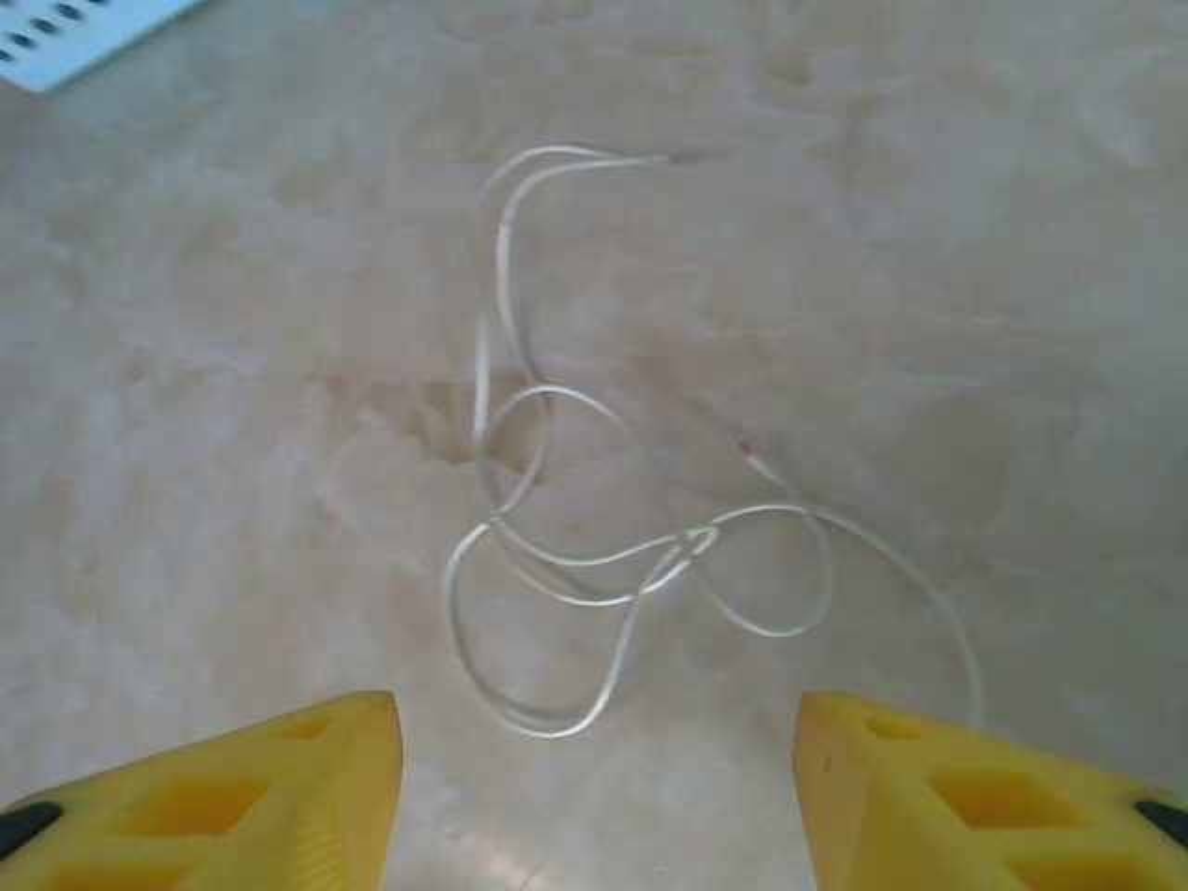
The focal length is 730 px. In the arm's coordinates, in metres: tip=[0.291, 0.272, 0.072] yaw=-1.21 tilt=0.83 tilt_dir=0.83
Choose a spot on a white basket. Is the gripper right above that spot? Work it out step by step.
White basket: at (51, 41)
Where the gripper would land: (729, 702)
Offset right in the image ~ -0.252 m
Offset up in the image ~ 0.246 m
Image right, in the arm's axes = (cos(yaw), sin(yaw)) = (cos(-1.21), sin(-1.21)) = (0.353, -0.936)
Image up, in the arm's axes = (-sin(yaw), cos(yaw)) = (0.936, 0.353)
Move = offset right * image right + offset up * image up = -0.252 * (0.353, -0.936) + 0.246 * (0.936, 0.353) = (0.141, 0.323) m
Goal = tip + move = (0.291, 0.272) + (0.141, 0.323) = (0.432, 0.595) m
Distance to move = sqrt(0.141**2 + 0.323**2) = 0.352 m
Lined up (within 0.02 m)? 0.352 >= 0.02, so no
